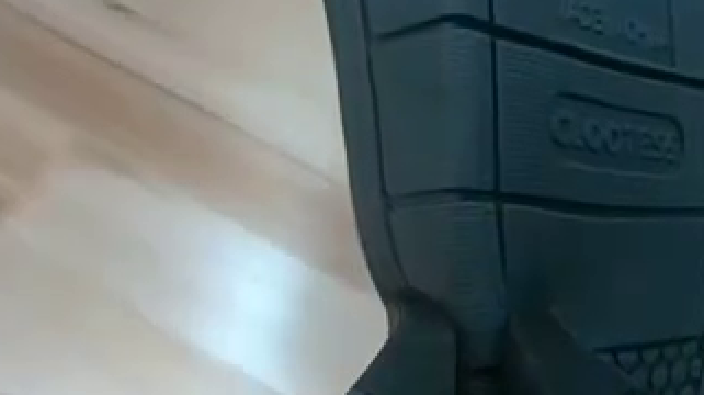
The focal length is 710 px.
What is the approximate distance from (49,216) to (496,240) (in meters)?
0.206

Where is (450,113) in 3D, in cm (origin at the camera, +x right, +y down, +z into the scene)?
(1.4, -1.2, 9.8)

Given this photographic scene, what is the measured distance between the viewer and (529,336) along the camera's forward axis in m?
0.087

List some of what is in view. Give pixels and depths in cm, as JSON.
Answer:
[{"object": "ribbed sole", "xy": [577, 44], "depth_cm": 10.8}]

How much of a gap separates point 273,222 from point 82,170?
0.073 metres

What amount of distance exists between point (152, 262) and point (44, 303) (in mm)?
37

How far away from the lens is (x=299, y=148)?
27.8 cm

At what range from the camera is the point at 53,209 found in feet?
0.858

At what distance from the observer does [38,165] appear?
26.9 centimetres

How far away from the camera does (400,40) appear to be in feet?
0.336

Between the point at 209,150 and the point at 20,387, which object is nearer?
the point at 20,387

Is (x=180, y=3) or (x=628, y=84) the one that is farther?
(x=180, y=3)

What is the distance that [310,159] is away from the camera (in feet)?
0.907

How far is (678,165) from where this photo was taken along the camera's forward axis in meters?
0.119

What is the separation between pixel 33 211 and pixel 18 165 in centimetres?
2.0

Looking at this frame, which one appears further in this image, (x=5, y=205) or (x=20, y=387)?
(x=5, y=205)

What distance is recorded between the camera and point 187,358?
240 millimetres

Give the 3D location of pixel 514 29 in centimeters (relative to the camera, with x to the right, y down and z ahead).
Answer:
(2.4, -2.4, 10.2)
